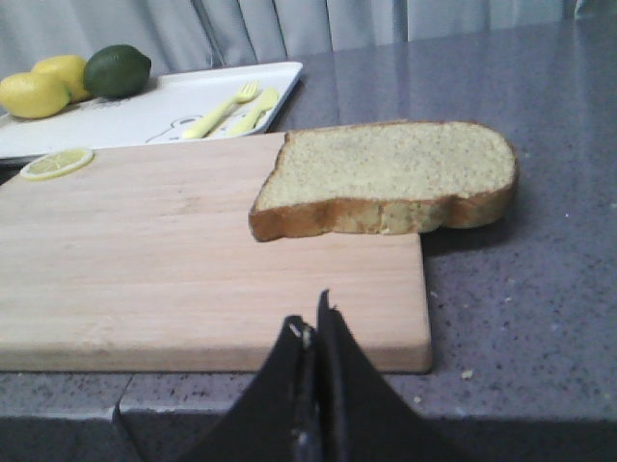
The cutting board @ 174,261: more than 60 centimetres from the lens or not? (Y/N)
N
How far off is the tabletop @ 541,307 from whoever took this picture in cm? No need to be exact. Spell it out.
twenty-one centimetres
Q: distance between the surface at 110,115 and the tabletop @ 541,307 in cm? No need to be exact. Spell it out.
fifty-three centimetres
